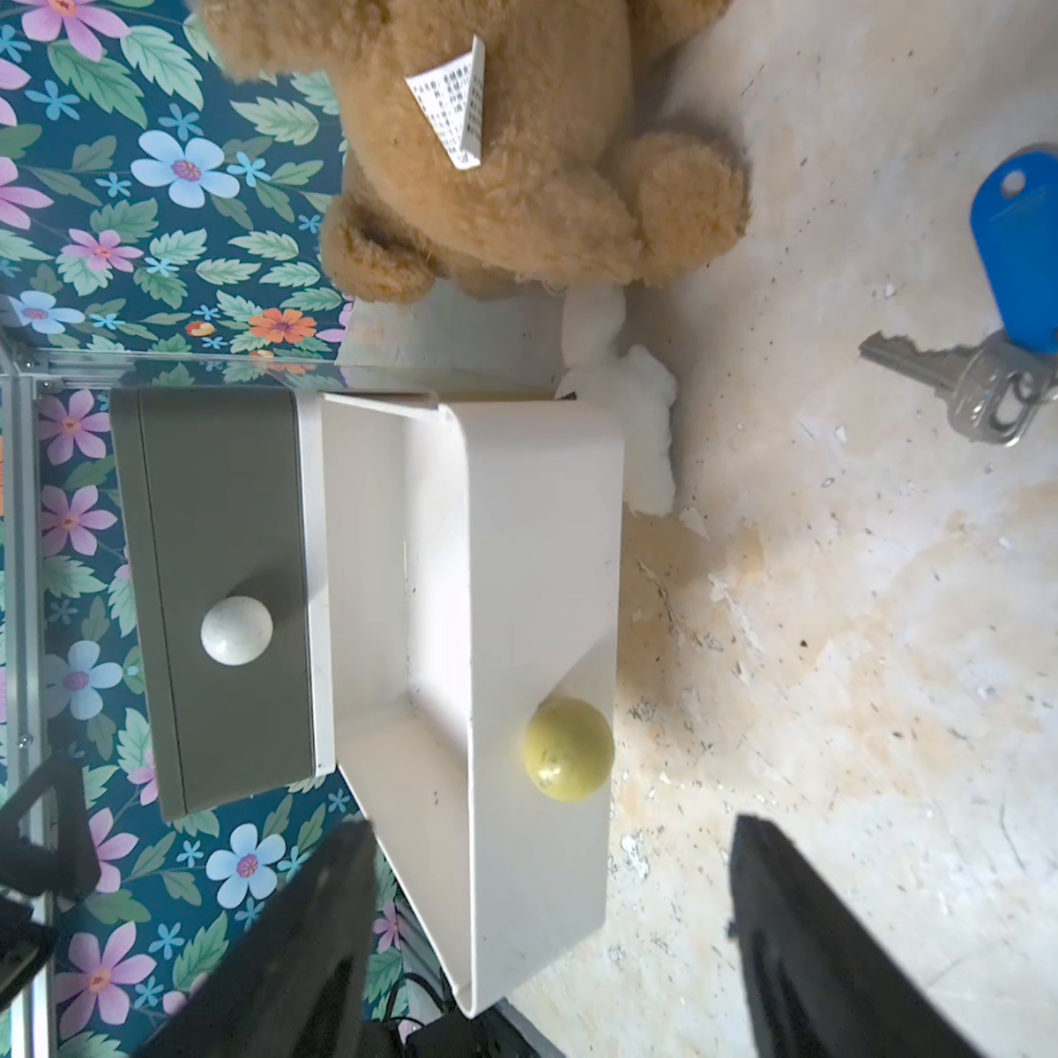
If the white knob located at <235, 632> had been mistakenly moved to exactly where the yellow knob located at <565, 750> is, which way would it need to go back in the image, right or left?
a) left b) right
a)

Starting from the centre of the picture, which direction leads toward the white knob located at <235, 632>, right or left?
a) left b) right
a)

